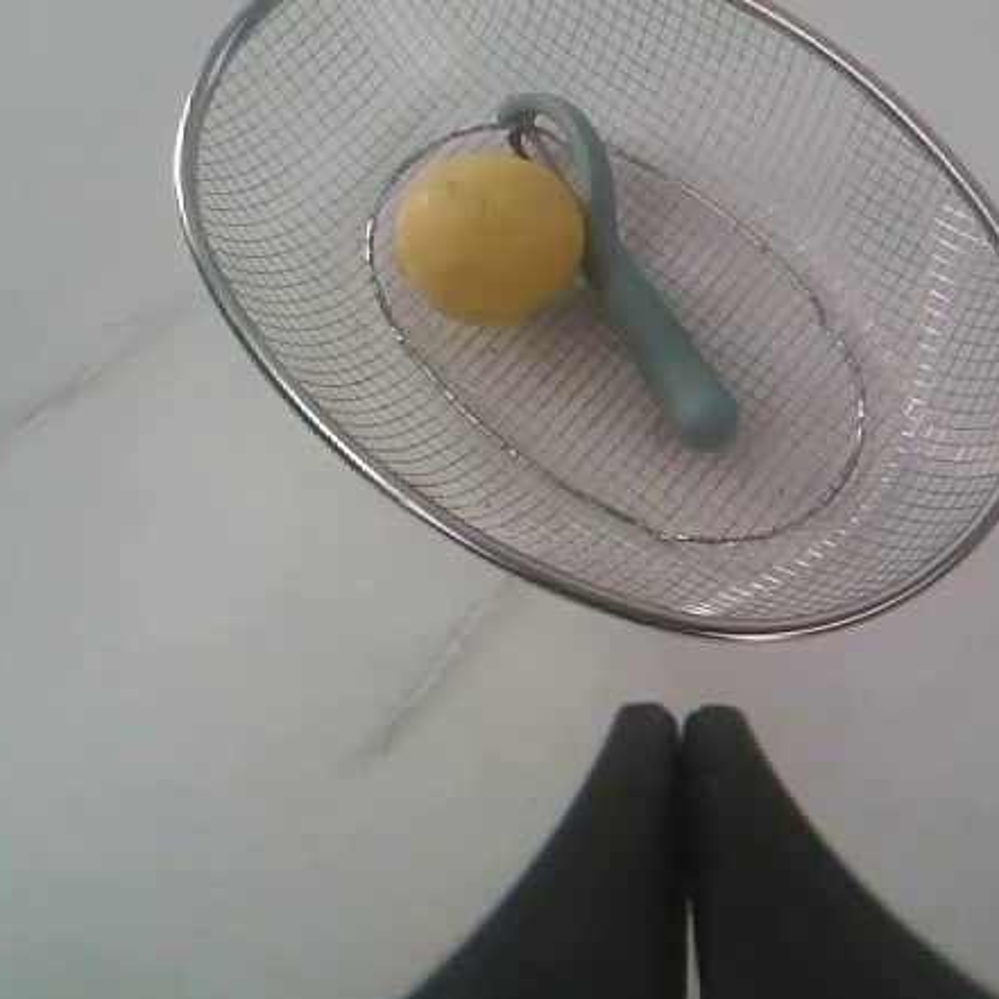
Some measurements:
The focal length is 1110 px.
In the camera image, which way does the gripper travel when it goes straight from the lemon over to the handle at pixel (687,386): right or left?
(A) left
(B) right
B

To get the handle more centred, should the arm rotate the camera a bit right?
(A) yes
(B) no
A

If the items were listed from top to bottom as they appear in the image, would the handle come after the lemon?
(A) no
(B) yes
B

